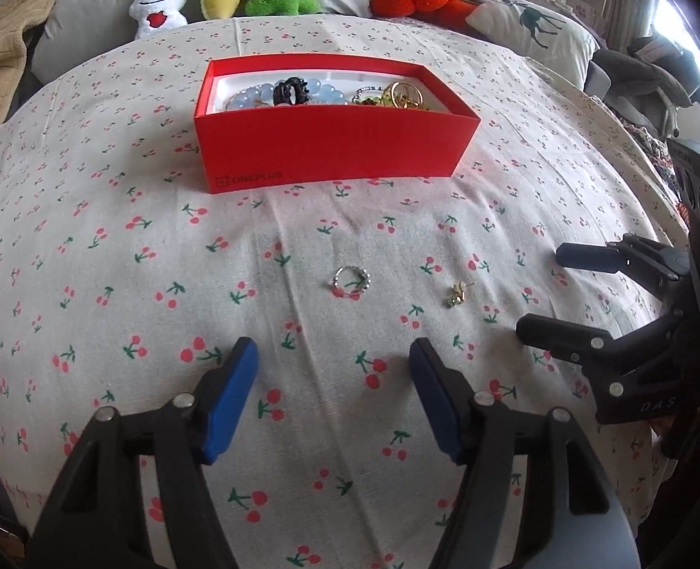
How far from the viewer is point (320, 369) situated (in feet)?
0.379

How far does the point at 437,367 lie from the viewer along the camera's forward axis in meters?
0.095

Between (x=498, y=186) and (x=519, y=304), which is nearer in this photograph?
(x=519, y=304)

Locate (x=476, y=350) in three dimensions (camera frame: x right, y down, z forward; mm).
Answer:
(64, 33, 132)

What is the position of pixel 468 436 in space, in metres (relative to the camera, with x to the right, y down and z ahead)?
(0.033, 0.042, 0.067)

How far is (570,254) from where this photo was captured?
16.3 cm

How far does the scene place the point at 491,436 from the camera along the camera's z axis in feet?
0.203

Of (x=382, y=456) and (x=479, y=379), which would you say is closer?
(x=382, y=456)

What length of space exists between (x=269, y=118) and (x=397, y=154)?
86 millimetres

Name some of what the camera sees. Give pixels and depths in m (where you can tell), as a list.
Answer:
- deer-print pillow (536, 28)
- silver ring (351, 281)
- red box (335, 138): 0.149 m
- small gold earring (457, 295): 0.148 m

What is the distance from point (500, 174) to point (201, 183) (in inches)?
9.14

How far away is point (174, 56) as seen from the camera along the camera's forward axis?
0.756ft

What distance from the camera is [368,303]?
137mm

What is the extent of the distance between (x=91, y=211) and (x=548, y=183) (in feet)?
1.256

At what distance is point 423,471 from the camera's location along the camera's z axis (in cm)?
9.5

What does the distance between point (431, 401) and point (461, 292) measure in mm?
74

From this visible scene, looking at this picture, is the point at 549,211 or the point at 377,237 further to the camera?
the point at 549,211

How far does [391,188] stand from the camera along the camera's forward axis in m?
0.182
